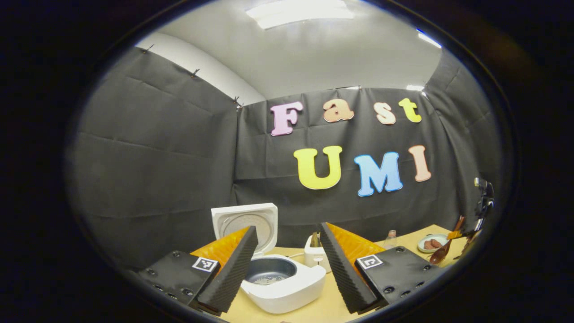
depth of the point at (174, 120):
0.643m
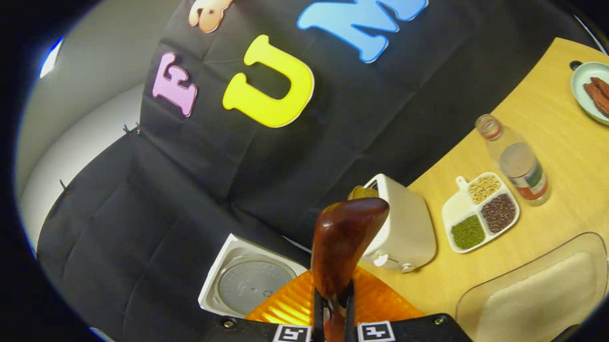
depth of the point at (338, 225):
0.076m
